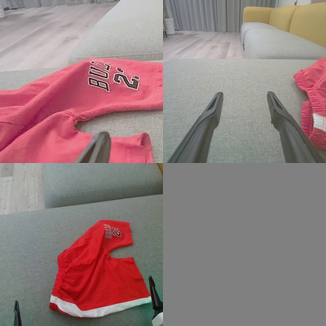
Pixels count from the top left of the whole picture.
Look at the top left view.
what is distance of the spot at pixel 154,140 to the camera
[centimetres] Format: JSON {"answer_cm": 23.3}
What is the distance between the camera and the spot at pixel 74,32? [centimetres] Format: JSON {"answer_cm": 239.3}
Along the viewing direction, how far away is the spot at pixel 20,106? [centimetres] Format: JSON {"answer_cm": 28.8}
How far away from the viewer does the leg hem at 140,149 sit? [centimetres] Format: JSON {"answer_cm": 21.5}
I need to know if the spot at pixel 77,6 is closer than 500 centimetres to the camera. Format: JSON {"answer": true}
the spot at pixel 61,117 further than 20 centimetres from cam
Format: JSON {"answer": true}
